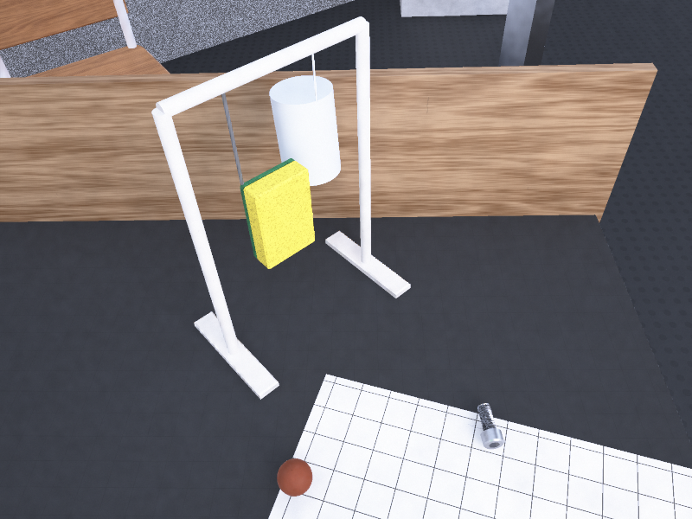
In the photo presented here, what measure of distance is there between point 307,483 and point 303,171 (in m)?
0.343

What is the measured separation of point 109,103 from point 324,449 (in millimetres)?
564

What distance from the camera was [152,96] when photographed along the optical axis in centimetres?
81.2

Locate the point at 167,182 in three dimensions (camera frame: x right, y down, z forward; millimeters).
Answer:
(-287, -124, 923)

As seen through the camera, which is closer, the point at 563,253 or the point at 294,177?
the point at 294,177

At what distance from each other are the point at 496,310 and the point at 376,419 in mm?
245

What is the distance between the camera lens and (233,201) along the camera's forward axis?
0.951 m

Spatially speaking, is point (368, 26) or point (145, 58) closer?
point (368, 26)

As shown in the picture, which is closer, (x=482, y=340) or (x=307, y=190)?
(x=307, y=190)

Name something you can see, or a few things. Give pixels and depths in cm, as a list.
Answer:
- bolt (490,428): 67.7 cm
- ball (294,477): 62.5 cm
- mug (307,125): 64.9 cm
- sponge (278,212): 64.4 cm

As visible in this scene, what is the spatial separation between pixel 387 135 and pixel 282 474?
491mm

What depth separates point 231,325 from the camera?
733mm

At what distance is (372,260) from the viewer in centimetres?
88.2

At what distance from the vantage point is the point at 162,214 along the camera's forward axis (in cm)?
97.4

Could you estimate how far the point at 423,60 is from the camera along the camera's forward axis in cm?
264.7

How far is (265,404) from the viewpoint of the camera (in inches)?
28.79

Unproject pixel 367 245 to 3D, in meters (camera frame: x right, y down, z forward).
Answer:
(0.031, -0.021, 0.850)

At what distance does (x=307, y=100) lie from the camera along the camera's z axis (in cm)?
63.6
